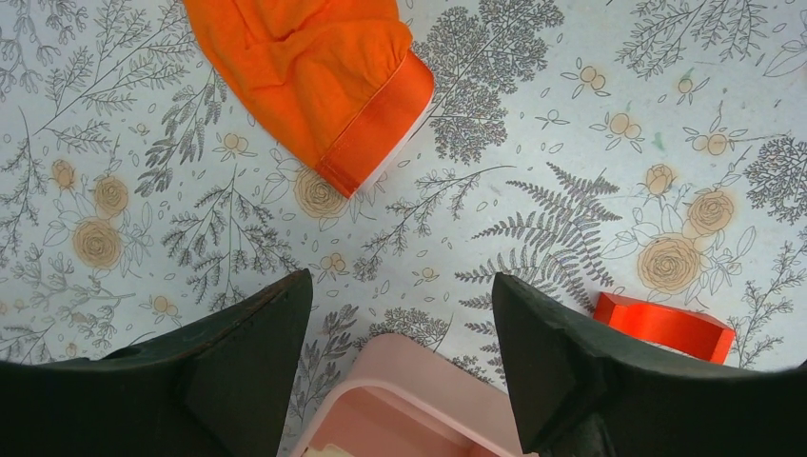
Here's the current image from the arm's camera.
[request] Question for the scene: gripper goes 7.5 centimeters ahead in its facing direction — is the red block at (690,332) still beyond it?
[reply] nope
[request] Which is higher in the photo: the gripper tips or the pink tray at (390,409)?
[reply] the gripper tips
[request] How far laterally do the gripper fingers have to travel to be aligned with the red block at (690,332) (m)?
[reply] right: 0.187 meters
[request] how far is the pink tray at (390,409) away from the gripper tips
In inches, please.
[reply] 7.5 inches
